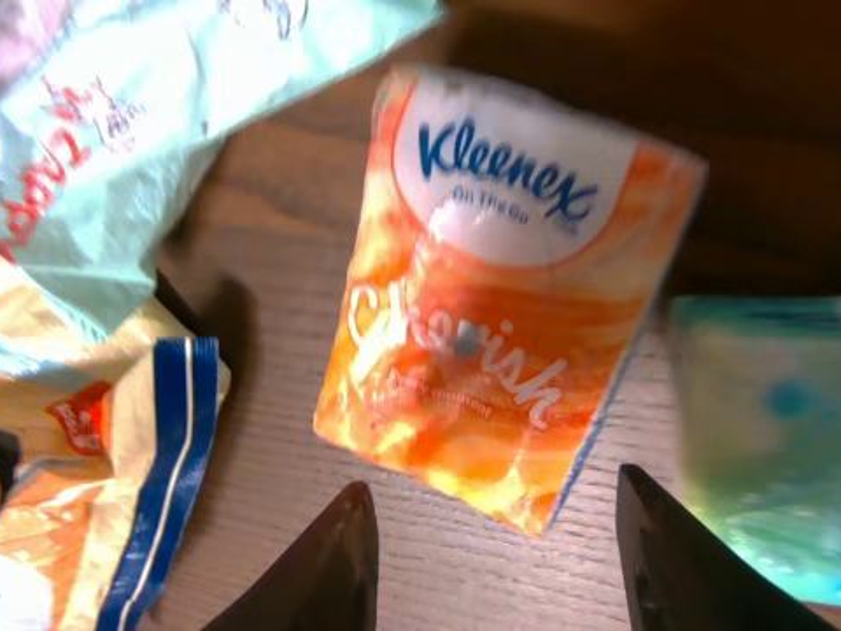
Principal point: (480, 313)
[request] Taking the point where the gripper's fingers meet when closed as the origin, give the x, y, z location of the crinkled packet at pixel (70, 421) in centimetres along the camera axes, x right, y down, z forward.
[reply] (-9.8, -0.9, 4.0)
